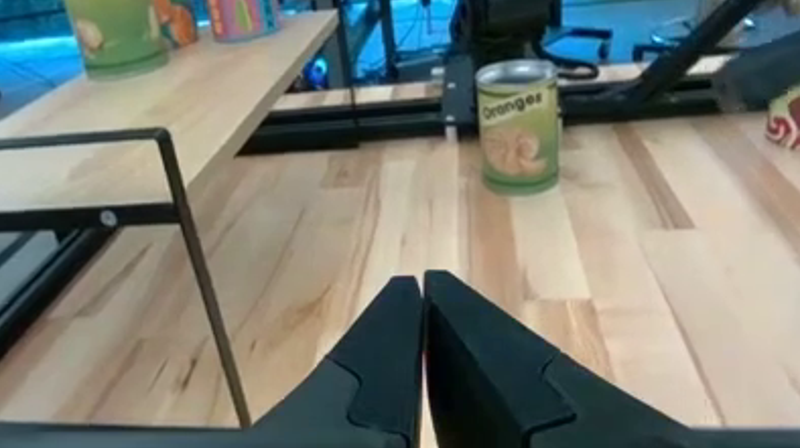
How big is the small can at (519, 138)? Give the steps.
Real size ≈ 11.1 cm
Endpoints: (514, 62), (524, 193)
Size in pixels = √((524 - 514)² + (193 - 62)²) = 131 px
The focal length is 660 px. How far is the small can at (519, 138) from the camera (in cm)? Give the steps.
Depth = focal length · real size / size in pixels = 660 · 11.1 / 131 = 55.9 cm
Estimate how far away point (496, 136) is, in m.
0.55
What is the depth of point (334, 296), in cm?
46.8
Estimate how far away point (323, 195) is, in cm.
61.4
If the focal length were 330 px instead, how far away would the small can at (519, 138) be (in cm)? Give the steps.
Depth = focal length · real size / size in pixels = 330 · 11.1 / 131 = 28.0 cm
